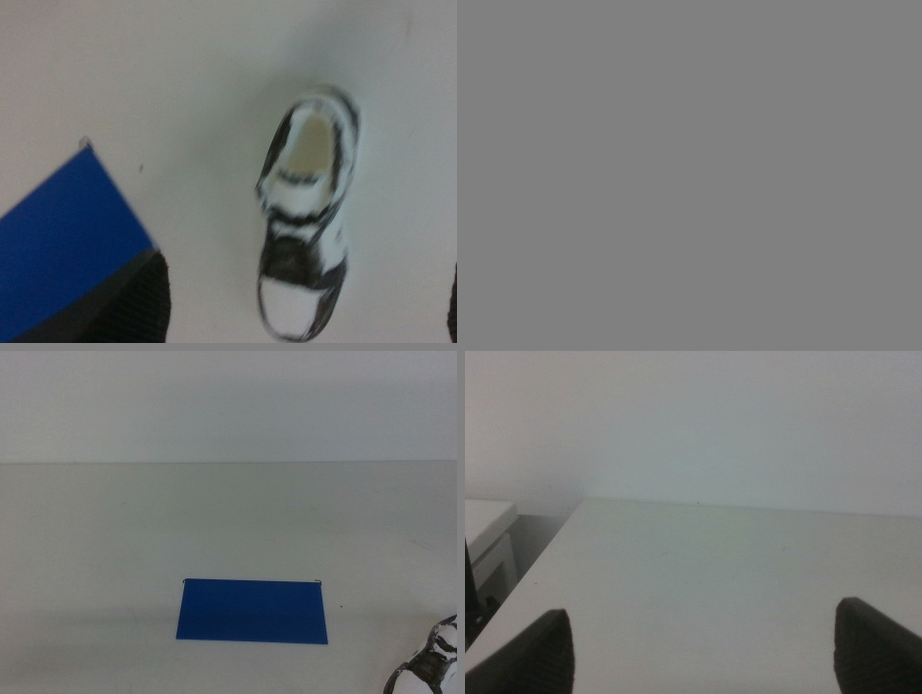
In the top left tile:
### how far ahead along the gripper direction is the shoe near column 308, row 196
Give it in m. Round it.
0.12 m

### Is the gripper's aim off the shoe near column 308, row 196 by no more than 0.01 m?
no

